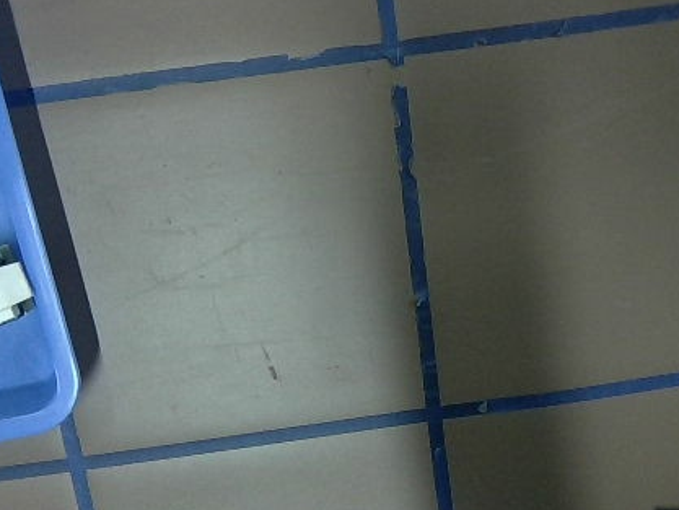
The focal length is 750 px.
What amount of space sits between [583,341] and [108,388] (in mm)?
313

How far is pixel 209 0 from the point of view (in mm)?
444

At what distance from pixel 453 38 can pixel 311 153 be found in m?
0.110

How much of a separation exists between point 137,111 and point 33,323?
15.1 centimetres

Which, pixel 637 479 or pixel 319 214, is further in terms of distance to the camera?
pixel 637 479

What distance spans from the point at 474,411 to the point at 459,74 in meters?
0.221

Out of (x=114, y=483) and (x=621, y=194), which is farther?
(x=114, y=483)

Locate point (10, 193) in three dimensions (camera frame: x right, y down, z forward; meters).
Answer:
(-0.191, -0.036, 0.444)

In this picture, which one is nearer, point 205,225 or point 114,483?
point 205,225

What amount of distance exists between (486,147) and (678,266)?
0.151 metres

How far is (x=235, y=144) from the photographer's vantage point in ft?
1.515

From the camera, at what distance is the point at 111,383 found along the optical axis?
493 millimetres

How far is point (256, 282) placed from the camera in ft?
1.577

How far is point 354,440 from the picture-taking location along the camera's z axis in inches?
19.90

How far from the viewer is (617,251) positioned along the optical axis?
0.482 m

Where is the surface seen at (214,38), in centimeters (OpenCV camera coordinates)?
(-7.4, -12.8, 44.8)

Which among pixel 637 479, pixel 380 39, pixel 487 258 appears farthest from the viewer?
pixel 637 479

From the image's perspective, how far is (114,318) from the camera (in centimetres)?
48.3

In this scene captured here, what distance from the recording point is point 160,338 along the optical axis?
0.487m

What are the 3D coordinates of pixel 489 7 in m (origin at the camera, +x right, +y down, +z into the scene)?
(0.090, -0.148, 0.448)

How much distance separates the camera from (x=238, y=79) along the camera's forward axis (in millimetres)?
454

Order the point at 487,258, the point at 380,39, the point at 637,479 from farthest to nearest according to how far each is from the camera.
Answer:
the point at 637,479 → the point at 487,258 → the point at 380,39

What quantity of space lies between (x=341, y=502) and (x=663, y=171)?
304 millimetres
